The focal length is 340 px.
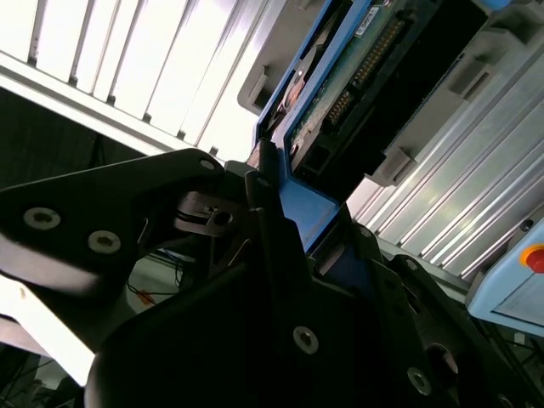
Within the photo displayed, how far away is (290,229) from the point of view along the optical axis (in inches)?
3.69

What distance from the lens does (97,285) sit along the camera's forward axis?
0.214 ft

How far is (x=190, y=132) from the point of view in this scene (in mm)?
371

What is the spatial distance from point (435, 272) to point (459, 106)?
24.5 cm

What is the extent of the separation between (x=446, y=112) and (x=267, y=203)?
32.5cm

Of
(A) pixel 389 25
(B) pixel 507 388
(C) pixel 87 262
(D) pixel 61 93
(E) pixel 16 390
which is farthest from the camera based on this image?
(E) pixel 16 390

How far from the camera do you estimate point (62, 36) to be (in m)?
0.318

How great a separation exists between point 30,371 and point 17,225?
213.6 centimetres

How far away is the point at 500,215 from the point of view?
1.418 ft

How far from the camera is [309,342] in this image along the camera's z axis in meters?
0.066

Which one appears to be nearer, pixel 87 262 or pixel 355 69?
pixel 87 262

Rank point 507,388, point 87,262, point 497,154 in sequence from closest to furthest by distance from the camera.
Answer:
point 87,262, point 507,388, point 497,154

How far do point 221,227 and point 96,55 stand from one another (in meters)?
0.309

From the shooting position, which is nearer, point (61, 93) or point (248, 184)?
point (248, 184)

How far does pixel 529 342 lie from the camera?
5.602ft

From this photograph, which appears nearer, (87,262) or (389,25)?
(87,262)

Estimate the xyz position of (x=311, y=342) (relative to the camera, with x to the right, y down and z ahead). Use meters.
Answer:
(0.008, 0.028, 0.066)

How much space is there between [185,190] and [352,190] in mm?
67

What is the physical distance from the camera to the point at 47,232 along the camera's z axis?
6.5cm

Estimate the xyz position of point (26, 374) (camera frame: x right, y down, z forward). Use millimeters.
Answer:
(-1188, 840, 1620)

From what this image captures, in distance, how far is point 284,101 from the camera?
0.678 feet

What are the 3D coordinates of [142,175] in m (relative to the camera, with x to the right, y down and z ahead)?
(-0.035, -0.007, 0.091)

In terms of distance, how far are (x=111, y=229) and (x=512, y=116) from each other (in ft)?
1.405
